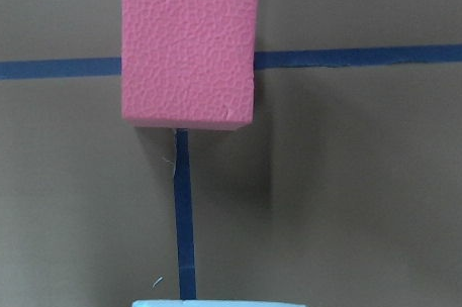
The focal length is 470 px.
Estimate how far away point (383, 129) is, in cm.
27.3
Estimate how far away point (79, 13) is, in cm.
25.8
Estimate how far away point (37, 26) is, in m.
0.26
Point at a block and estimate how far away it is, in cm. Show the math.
Pixel: (187, 30)
Edge pixels: (122, 51), (253, 56)
Size in the image = √((253 - 122)² + (56 - 51)²) = 131 px
Real size ≈ 5.7 cm
Distance = focal length · real size / size in the image = 470 · 5.7 / 131 = 20.5 cm
